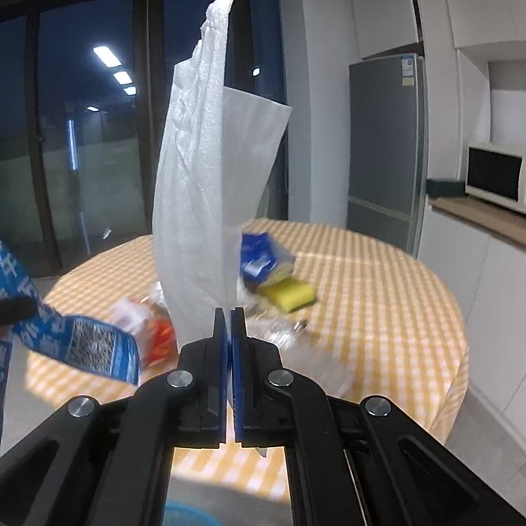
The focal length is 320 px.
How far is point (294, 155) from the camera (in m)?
2.004
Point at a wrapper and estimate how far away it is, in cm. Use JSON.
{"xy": [73, 337], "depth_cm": 25.2}
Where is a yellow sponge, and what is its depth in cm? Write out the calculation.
Position in the image: (289, 293)
Edges: (283, 280), (293, 312)
Size in pixels = sqrt((293 - 283)**2 + (312 - 280)**2) = 34 px
Physical size ~ 5.2 cm
Distance from the camera = focal length * physical size / size in pixels = 320 * 5.2 / 34 = 48.9 cm
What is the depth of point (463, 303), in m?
1.016
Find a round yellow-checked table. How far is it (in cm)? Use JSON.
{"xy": [381, 301], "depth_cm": 45.9}
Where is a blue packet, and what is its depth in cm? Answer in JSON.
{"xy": [259, 250], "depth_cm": 45.8}
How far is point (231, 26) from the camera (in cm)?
183.6
